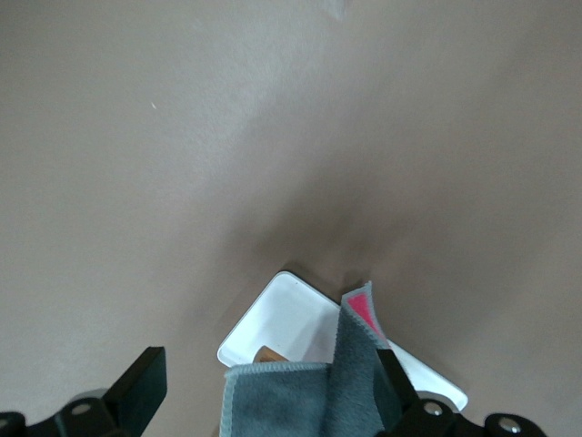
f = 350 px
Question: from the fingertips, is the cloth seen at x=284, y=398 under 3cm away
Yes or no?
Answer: No

